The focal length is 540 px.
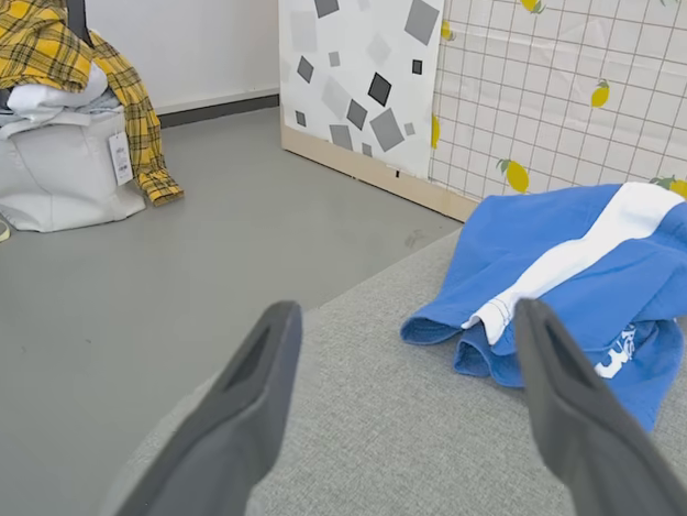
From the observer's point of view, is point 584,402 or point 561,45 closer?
point 584,402

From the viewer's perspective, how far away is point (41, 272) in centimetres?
110.1

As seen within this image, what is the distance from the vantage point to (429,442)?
266 millimetres

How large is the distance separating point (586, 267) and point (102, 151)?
109.3 centimetres

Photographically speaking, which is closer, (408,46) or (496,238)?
(496,238)

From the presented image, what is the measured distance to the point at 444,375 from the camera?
305 mm

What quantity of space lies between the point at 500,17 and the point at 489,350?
91.9 centimetres

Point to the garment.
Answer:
[574,277]

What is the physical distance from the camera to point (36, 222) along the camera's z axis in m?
1.216

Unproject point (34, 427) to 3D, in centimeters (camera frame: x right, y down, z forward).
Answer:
(-43.3, 23.7, 76.6)

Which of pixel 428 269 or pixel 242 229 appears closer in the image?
pixel 428 269

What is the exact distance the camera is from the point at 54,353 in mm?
897

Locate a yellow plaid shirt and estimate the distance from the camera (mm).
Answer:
[13,34], 1011 mm

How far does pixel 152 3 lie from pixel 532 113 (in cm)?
118.1

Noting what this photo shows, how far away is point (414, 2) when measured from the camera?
1.136 m

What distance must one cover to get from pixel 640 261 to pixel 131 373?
0.770 meters

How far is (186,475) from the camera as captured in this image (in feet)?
0.234

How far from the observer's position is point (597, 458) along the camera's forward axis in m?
0.068

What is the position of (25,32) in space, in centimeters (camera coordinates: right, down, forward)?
(-57.1, -40.6, 100.8)
